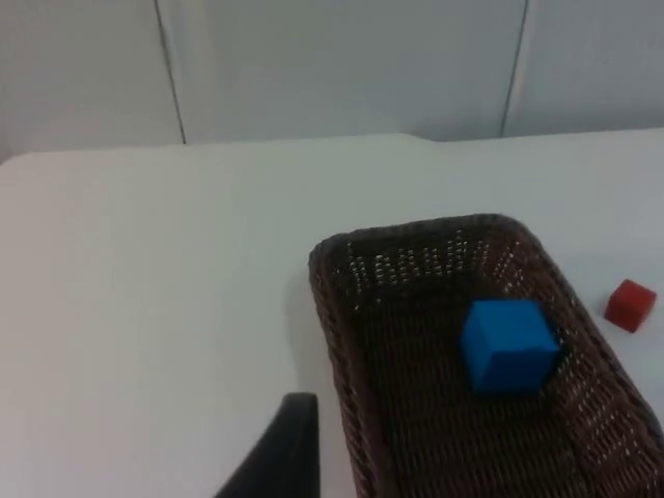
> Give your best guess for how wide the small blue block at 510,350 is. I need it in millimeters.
74
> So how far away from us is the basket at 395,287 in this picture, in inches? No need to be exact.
22
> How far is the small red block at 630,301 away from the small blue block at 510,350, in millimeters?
153
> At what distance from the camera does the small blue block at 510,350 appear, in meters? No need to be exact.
0.45
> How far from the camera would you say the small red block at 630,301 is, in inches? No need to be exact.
21
